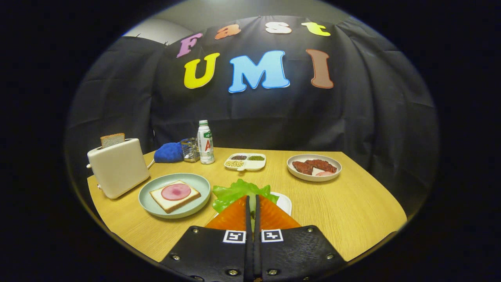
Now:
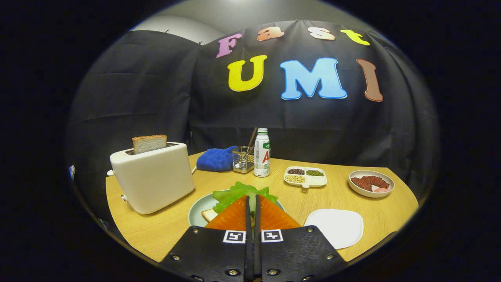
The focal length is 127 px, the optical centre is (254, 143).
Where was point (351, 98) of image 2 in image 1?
[296, 86]
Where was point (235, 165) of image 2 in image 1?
[186, 155]
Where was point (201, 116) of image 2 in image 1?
[161, 114]
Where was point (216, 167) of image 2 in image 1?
[169, 159]
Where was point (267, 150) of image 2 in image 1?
[207, 139]
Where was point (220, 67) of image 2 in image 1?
[178, 66]
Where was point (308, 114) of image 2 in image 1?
[252, 104]
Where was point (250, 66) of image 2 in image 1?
[204, 64]
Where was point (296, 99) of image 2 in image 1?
[242, 91]
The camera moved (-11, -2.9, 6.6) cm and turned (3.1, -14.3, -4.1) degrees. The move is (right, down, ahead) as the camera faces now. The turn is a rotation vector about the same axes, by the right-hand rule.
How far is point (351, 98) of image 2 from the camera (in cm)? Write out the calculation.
In image 1: (296, 86)
Lens distortion: too large to triangulate
Depth: about 46.5 cm
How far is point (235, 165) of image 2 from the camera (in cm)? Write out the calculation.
In image 1: (186, 155)
Lens distortion: too large to triangulate
Depth: about 52.8 cm
